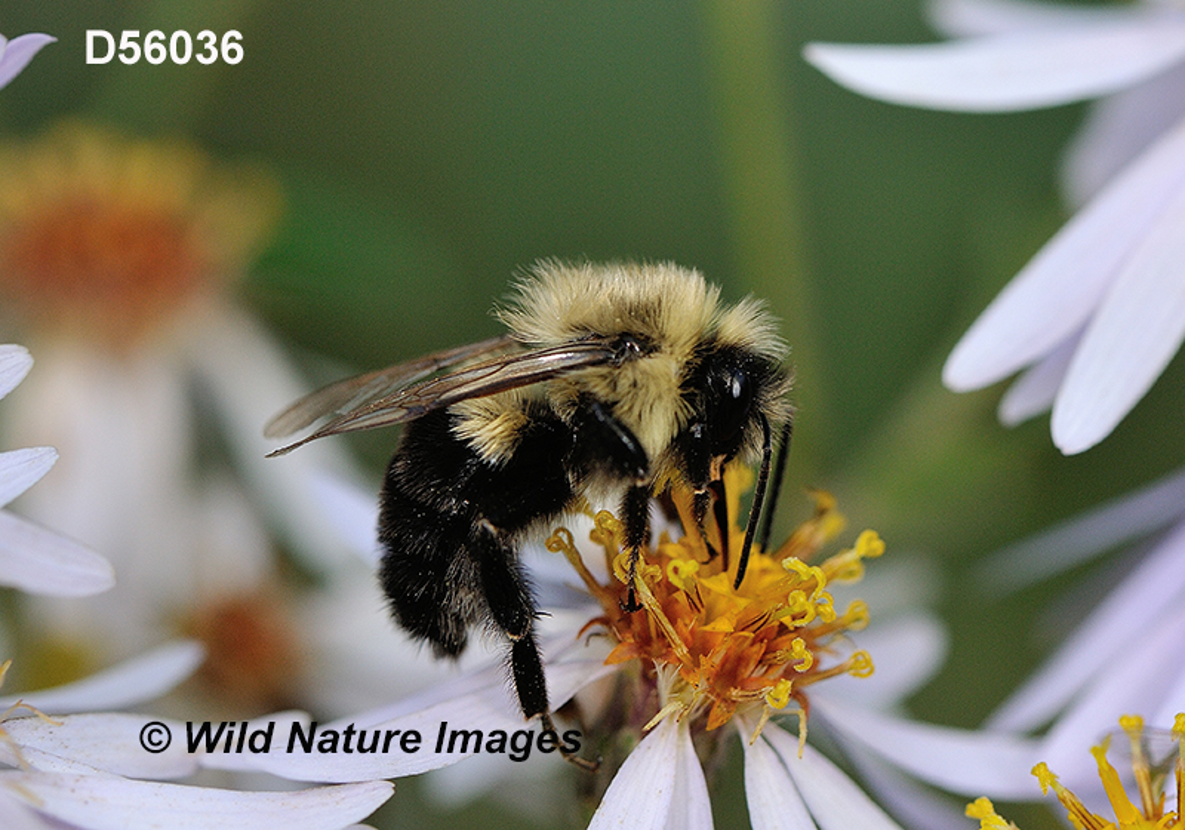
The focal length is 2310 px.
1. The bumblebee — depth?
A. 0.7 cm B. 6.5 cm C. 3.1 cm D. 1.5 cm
B. 6.5 cm
